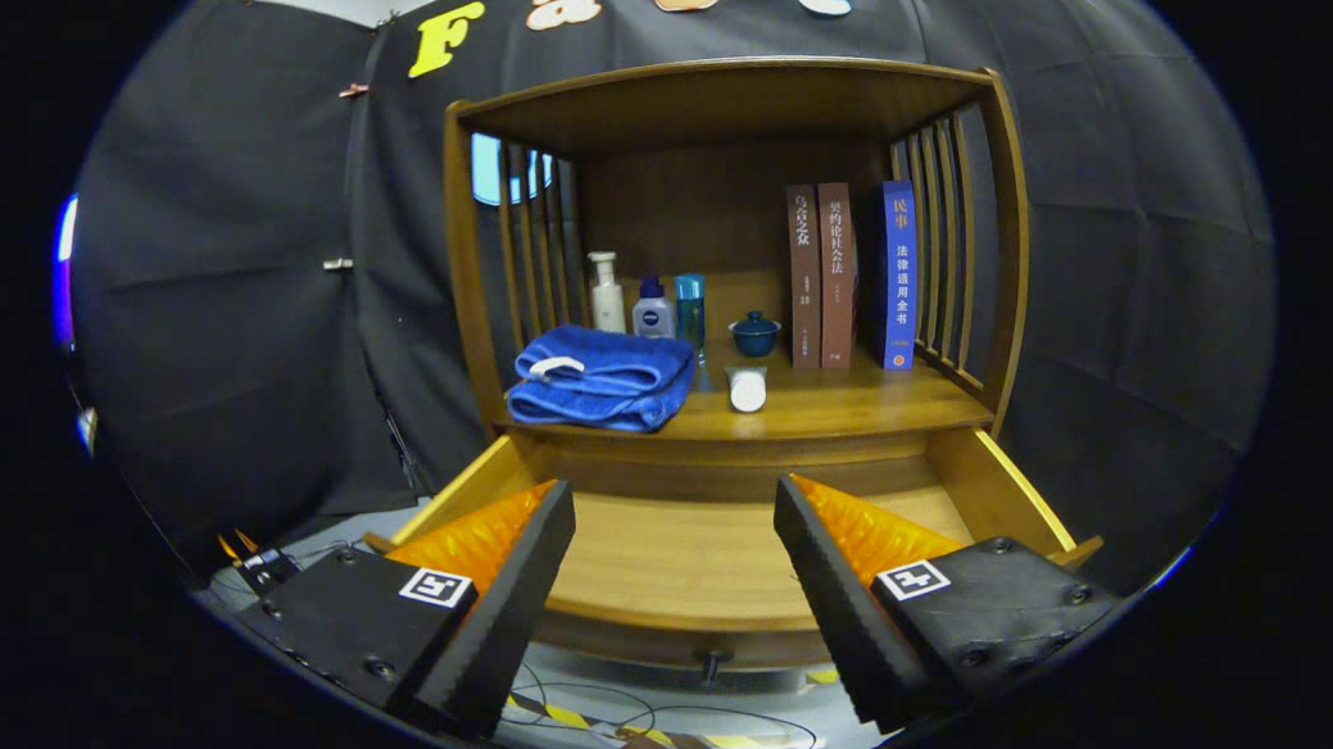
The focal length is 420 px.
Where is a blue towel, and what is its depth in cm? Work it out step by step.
Pixel: (633, 364)
Edges: (523, 352), (679, 373)
Apparent size = sqrt((679 - 523)**2 + (373 - 352)**2) = 157 px
True size ~ 17.0 cm
Distance from the camera = focal length * true size / apparent size = 420 * 17.0 / 157 = 45.5 cm
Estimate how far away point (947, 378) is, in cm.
42.0
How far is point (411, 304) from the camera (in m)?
1.090
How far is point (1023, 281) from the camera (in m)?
0.274
